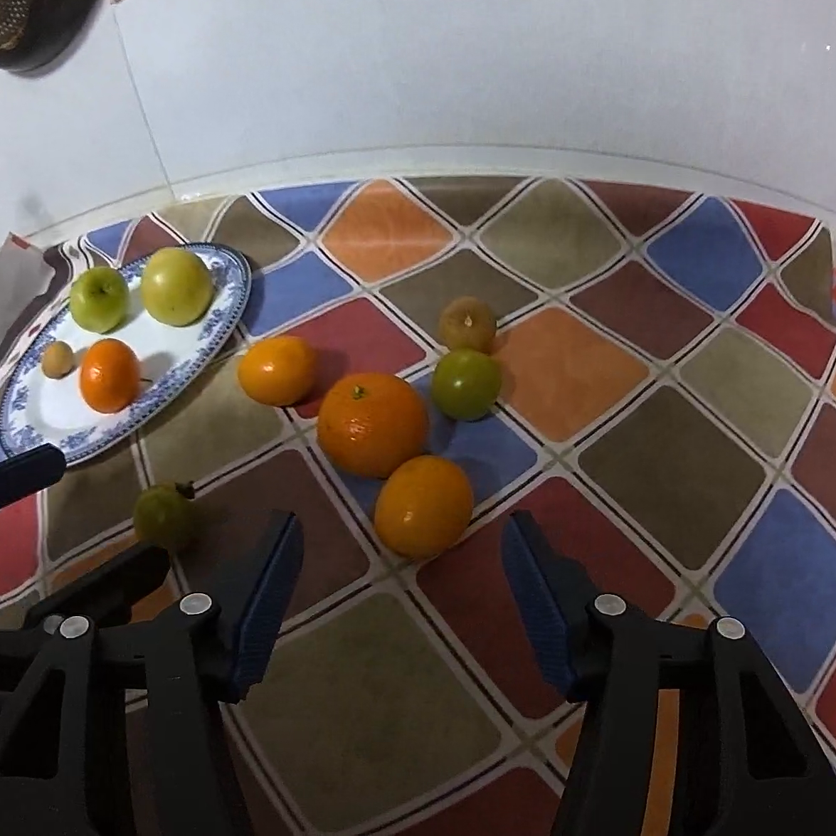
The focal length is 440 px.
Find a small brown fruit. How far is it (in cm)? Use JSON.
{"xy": [468, 324], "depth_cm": 19.2}
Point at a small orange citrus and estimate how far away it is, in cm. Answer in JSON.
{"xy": [279, 368], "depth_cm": 18.6}
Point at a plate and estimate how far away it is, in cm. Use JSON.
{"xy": [41, 410], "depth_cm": 22.5}
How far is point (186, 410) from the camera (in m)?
0.209
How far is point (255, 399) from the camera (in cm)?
19.6
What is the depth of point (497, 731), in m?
0.104
